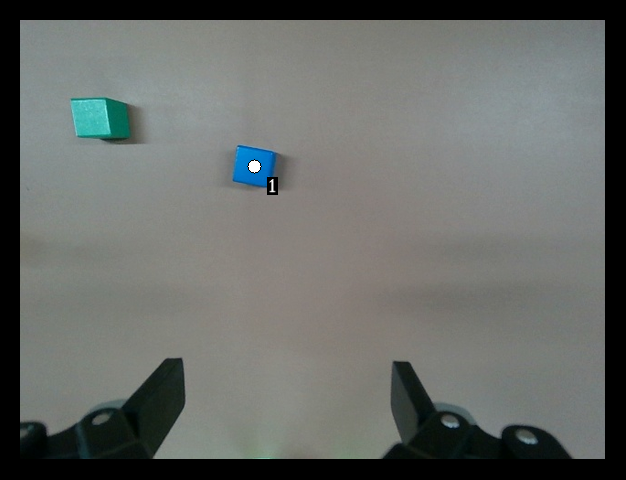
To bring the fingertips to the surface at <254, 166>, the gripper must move 67 millimeters left, 122 millimeters up and 328 millimeters forward.
